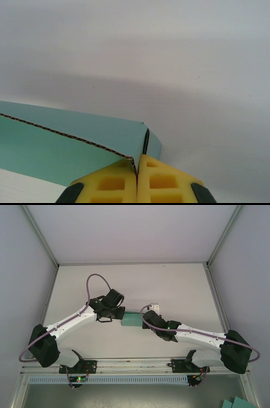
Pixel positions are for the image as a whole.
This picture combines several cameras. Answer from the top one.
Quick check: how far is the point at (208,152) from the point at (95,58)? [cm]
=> 20.5
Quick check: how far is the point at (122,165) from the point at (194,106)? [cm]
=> 14.5
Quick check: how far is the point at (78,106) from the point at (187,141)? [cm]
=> 15.3
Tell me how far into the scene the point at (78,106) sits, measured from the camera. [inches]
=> 9.2
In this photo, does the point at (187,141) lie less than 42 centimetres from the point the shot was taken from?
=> yes
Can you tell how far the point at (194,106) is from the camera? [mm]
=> 200
